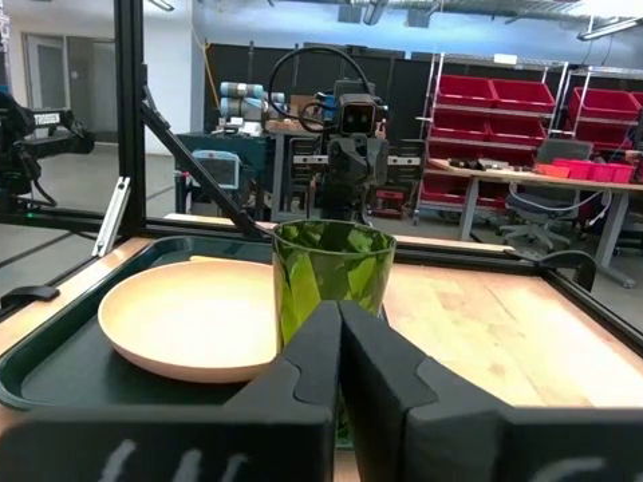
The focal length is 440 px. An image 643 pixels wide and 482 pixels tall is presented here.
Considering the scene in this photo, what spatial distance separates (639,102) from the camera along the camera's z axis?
362.4 cm

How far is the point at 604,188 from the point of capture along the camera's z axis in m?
2.780

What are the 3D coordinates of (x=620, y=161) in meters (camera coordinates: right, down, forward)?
(2.238, -0.598, 3.397)

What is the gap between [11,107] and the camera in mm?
636

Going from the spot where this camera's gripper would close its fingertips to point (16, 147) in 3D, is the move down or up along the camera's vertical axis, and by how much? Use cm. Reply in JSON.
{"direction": "up", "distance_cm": 17.2}

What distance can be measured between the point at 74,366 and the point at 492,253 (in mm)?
659

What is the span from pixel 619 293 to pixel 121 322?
3.268 m

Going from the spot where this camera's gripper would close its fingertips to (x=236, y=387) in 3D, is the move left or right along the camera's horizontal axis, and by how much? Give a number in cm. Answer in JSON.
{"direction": "left", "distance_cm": 7.8}

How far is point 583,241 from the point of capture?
12.120ft

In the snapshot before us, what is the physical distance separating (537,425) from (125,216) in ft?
2.491

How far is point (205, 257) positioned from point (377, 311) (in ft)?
1.387

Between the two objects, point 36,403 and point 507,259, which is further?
point 507,259

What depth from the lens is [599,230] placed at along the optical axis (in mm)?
3649

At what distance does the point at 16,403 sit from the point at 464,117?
12.707 feet

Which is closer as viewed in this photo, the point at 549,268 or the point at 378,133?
the point at 378,133

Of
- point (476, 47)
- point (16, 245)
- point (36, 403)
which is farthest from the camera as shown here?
point (476, 47)

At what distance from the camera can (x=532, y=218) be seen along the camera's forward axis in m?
3.614

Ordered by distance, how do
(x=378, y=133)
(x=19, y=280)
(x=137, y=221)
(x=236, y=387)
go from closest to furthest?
1. (x=236, y=387)
2. (x=378, y=133)
3. (x=137, y=221)
4. (x=19, y=280)

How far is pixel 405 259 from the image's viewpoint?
0.735 meters

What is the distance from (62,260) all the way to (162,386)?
118.37 inches

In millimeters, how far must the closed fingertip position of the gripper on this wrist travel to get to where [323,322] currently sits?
20

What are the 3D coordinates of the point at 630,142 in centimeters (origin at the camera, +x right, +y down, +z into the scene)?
(240.8, -77.1, 355.0)

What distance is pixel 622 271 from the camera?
335.4 cm

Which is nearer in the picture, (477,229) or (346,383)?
(346,383)

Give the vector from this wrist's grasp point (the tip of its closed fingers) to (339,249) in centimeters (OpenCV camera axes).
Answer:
(1.0, -1.2, 22.7)

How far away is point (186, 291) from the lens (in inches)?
20.39

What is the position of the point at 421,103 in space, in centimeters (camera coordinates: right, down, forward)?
(84.9, -118.0, 380.2)
